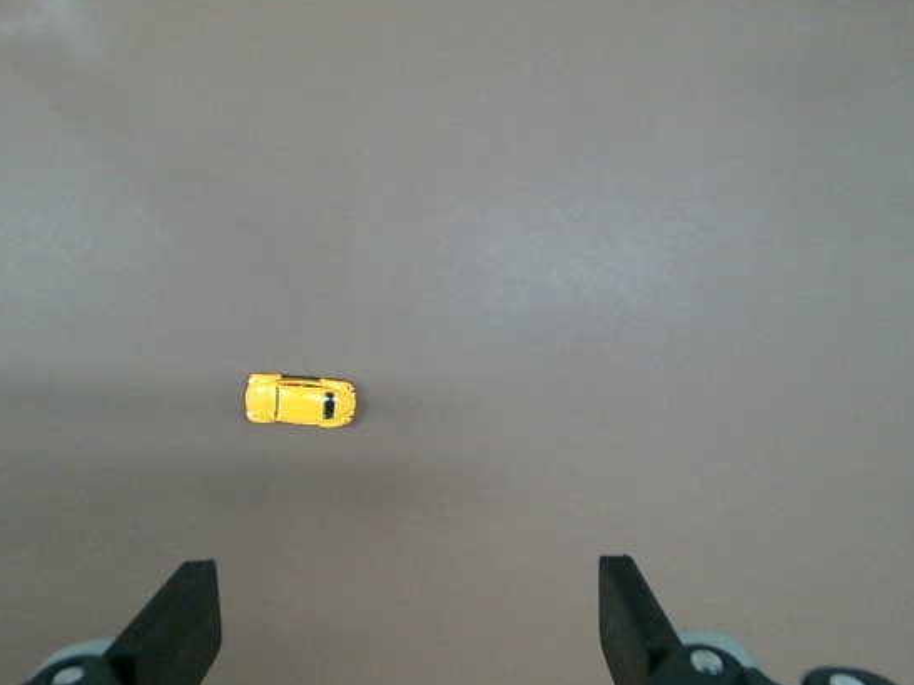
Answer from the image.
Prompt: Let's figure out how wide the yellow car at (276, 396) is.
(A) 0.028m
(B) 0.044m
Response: (B) 0.044m

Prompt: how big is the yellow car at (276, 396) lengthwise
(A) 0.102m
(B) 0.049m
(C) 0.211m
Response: (A) 0.102m

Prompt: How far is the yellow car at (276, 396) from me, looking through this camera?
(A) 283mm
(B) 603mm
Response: (B) 603mm

